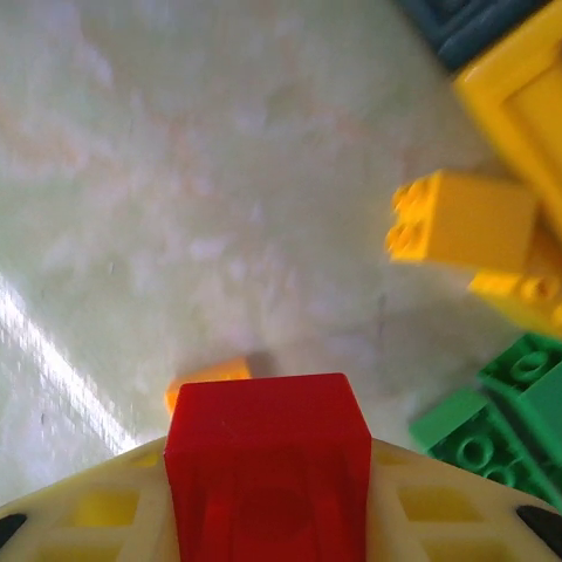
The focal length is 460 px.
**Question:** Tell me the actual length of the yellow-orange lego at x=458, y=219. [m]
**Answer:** 0.050

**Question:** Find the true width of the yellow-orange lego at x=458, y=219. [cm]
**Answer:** 3.2

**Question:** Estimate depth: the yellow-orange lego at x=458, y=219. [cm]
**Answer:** 15.9

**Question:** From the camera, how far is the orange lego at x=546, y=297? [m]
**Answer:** 0.163

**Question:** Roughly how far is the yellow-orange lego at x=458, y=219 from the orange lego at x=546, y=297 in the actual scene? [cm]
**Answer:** 4.4

